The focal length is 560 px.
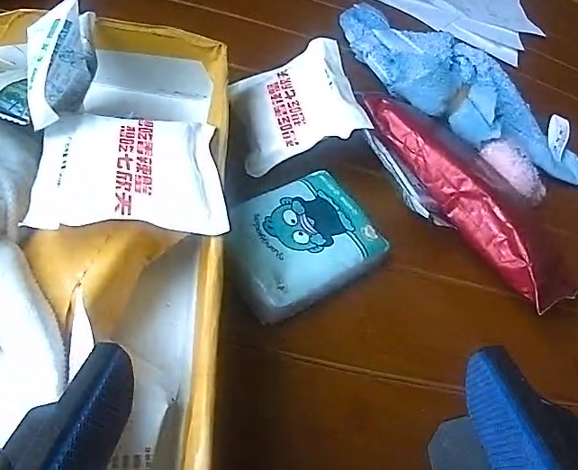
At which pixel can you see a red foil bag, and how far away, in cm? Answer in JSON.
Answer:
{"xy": [471, 203], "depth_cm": 27.7}

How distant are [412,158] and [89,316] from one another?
18.3cm

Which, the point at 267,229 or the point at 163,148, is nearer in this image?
the point at 163,148

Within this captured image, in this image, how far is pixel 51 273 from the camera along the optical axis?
0.20m

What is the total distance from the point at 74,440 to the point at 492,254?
239mm

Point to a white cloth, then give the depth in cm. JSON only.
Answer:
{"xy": [12, 293], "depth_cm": 18.0}

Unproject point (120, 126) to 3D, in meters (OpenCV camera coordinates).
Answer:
(-0.074, -0.047, 0.230)

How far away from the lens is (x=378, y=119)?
0.29 metres

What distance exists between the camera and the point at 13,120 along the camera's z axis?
0.692ft

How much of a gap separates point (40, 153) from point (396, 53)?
21.8cm

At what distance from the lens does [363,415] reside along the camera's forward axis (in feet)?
0.77

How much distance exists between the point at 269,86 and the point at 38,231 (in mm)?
162

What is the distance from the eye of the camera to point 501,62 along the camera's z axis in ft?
1.53

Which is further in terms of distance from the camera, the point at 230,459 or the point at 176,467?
the point at 230,459

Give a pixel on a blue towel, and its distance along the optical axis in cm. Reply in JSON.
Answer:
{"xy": [444, 77], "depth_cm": 31.4}

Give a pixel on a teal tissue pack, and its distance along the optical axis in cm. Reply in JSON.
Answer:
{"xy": [309, 239], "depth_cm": 26.0}

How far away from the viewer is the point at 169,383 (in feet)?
0.66

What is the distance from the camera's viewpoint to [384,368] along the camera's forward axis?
0.25 m

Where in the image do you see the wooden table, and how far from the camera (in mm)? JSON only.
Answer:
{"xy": [398, 362], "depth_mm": 255}

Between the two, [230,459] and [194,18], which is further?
[194,18]

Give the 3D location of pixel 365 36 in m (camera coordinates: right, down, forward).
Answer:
(0.055, -0.142, 0.376)

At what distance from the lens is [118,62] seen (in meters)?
0.29
